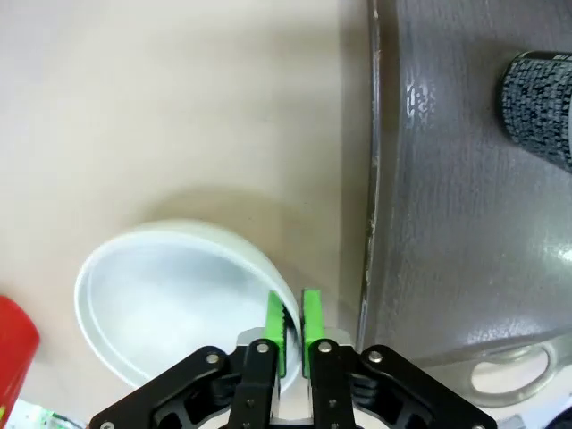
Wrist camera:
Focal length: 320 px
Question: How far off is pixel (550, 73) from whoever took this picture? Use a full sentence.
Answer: From the viewpoint of this photo, pixel (550, 73) is 8.4 centimeters away.

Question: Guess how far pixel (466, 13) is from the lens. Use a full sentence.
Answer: In this image, the depth of pixel (466, 13) is roughly 11.0 centimeters.

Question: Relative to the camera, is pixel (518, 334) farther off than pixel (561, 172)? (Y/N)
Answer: Y

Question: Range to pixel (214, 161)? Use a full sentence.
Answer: Measured from the camera, pixel (214, 161) is 14.7 centimeters away.

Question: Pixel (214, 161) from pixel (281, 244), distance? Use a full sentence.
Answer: The estimated distance from pixel (281, 244) to pixel (214, 161) is 5.4 centimeters.

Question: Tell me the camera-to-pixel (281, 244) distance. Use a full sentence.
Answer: The depth of pixel (281, 244) is 16.6 centimeters.

